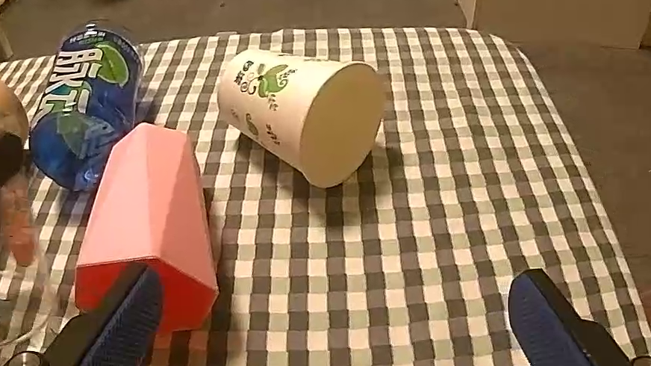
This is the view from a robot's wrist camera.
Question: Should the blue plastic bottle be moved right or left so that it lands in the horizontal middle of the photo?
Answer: right

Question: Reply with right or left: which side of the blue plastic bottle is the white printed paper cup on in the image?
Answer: right

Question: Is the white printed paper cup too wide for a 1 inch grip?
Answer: yes

